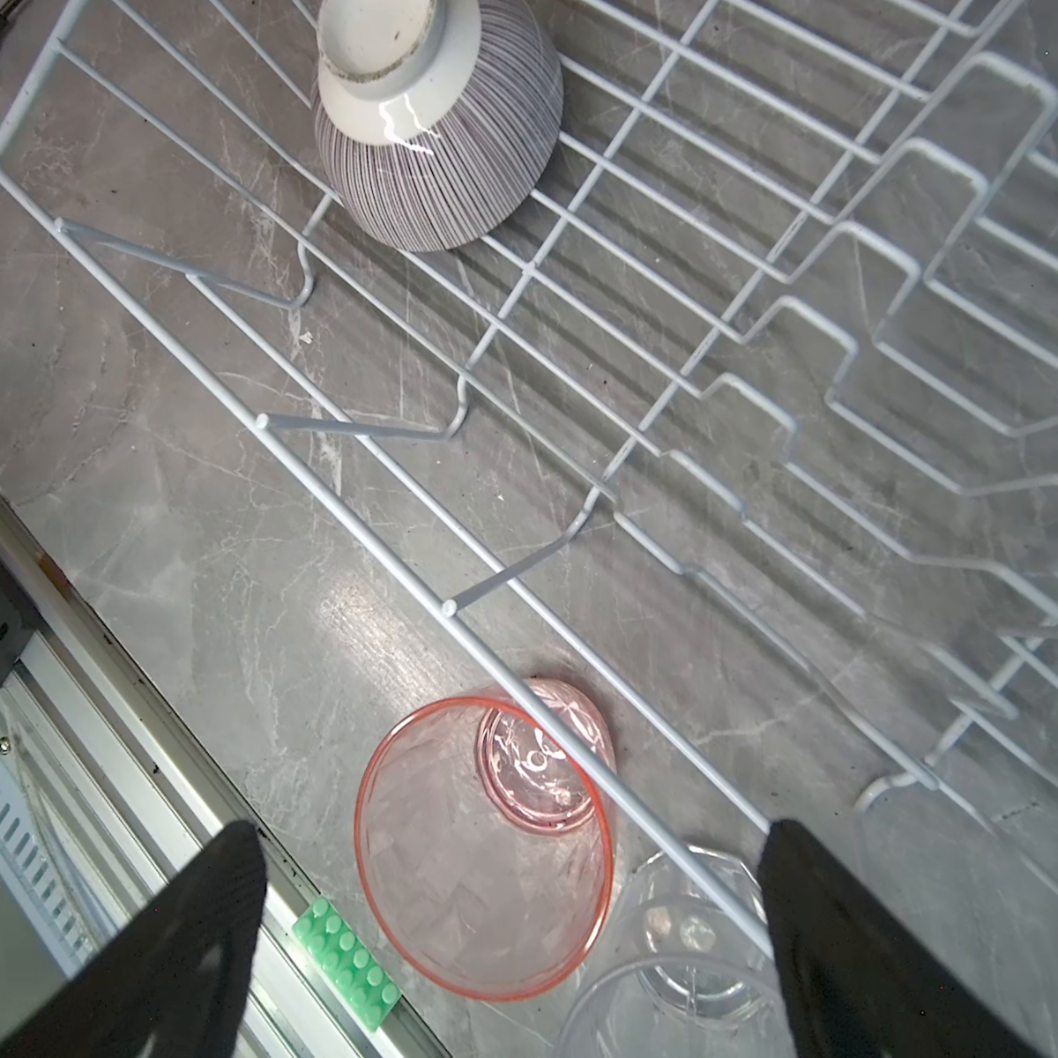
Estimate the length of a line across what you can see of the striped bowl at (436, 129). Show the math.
True size ≈ 9.9 cm
Opposite edges: (315, 126), (560, 126)
Size in the image = 560 − 315 = 245 px
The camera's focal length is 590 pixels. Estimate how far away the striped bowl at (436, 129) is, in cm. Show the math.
Distance = focal length × true size ÷ size in the image = 590 × 9.9 ÷ 245 = 23.8 cm
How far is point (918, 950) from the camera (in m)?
0.07
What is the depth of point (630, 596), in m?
0.26
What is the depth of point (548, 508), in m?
0.27
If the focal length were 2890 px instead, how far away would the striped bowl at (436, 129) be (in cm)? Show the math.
Distance = focal length × true size ÷ size in the image = 2890 × 9.9 ÷ 245 = 116.8 cm
